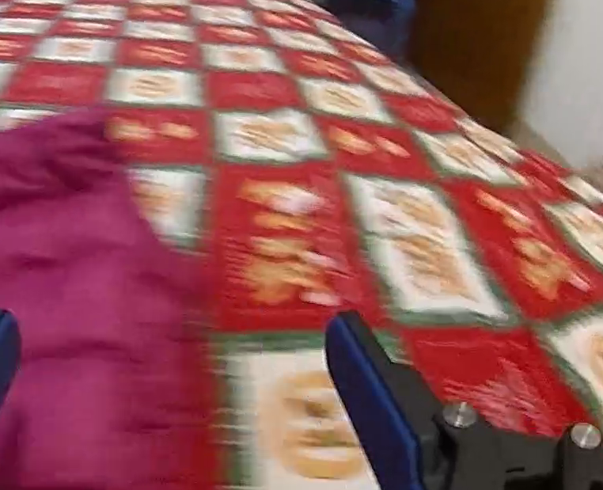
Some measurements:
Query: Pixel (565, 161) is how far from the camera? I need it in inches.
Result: 73.8
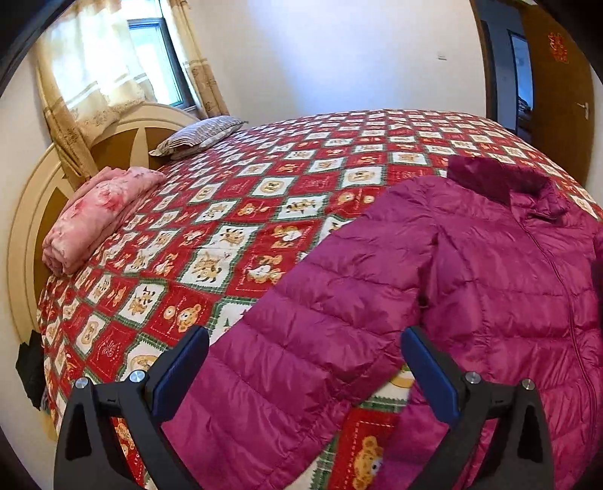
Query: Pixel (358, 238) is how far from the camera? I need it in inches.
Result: 10.1
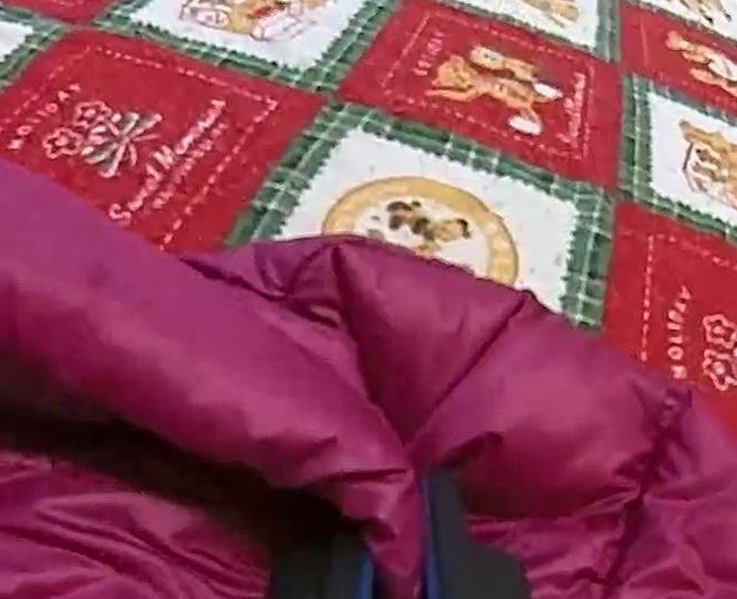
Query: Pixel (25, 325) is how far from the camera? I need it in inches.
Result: 4.0
